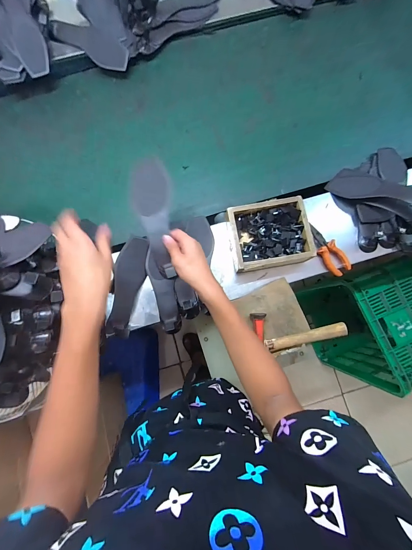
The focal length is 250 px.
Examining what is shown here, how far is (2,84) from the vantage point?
0.67 metres

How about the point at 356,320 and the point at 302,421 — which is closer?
the point at 302,421

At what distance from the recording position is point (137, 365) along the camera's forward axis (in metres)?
1.06

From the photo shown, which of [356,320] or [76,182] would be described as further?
[356,320]

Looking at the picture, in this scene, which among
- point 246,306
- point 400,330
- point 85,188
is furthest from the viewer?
point 400,330

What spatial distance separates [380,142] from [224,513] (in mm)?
886

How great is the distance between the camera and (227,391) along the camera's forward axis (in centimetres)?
53.9

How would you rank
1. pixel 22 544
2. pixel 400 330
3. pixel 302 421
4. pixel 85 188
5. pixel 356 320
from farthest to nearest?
1. pixel 356 320
2. pixel 400 330
3. pixel 85 188
4. pixel 302 421
5. pixel 22 544

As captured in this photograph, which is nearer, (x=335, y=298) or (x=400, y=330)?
(x=400, y=330)

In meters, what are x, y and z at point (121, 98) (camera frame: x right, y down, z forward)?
(-0.246, -0.512, 0.717)

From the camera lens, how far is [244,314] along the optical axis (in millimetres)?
578

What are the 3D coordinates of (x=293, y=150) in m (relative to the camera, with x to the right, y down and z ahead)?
(0.256, -0.362, 0.718)

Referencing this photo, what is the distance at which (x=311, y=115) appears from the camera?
2.400 feet

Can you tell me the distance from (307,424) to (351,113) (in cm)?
83.5

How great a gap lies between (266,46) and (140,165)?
522 millimetres

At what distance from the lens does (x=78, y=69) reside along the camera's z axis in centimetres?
70.3

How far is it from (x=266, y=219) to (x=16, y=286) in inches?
20.95

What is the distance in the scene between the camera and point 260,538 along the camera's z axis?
0.18 meters

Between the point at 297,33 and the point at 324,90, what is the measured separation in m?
0.19

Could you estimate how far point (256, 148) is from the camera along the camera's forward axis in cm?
71.7

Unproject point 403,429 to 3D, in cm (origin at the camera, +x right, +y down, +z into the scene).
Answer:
(117.6, 91.9, 146.9)

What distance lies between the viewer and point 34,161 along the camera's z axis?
0.67 metres

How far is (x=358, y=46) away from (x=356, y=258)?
26.10 inches
